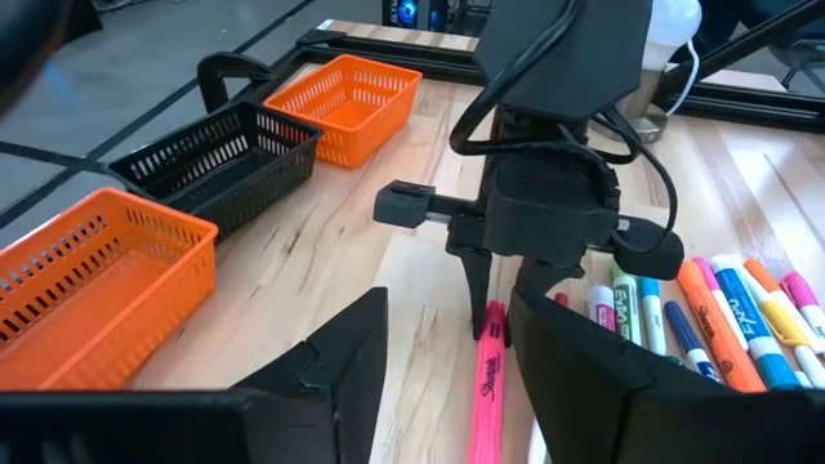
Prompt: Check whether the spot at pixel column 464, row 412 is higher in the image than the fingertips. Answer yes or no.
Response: No.

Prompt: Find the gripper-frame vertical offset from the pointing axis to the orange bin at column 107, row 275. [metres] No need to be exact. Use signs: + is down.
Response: 0.08

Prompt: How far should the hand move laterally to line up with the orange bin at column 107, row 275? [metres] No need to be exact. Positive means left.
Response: 0.25

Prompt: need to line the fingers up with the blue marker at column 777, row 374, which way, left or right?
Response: right

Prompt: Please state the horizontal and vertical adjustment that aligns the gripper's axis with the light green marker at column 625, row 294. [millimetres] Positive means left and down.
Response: [-149, 94]

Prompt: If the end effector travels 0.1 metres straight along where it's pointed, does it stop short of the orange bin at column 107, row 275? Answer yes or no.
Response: Yes.

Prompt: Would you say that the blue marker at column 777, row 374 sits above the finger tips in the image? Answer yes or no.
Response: No.

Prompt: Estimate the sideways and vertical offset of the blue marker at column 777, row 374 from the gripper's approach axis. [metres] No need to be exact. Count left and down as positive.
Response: [-0.23, 0.13]

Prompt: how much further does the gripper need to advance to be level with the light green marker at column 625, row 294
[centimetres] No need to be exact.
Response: 19

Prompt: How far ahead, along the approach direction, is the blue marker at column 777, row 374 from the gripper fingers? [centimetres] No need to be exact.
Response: 13

